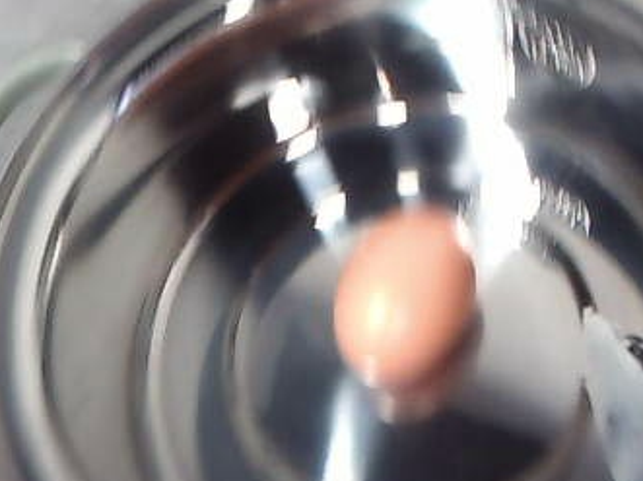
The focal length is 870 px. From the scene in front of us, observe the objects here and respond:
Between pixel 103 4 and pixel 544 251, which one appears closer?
pixel 544 251

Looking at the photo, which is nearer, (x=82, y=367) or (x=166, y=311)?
(x=82, y=367)

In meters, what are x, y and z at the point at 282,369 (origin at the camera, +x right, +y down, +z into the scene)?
(-0.015, 0.050, 0.342)

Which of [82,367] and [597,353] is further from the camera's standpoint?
[82,367]

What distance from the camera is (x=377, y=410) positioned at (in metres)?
0.333

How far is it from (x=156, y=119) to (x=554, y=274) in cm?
16.1

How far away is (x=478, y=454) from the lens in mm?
319

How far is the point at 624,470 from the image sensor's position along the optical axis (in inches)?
4.90

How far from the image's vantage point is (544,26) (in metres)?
0.272

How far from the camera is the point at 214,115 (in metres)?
0.312

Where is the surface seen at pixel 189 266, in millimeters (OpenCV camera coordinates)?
(-49, 10, 324)

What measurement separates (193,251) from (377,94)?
9.0 cm

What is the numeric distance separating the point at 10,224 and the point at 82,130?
1.55 inches

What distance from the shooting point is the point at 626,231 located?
30.6cm

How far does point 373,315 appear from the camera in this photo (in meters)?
0.281

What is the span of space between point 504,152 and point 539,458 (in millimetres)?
109

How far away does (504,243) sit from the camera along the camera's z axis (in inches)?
13.62
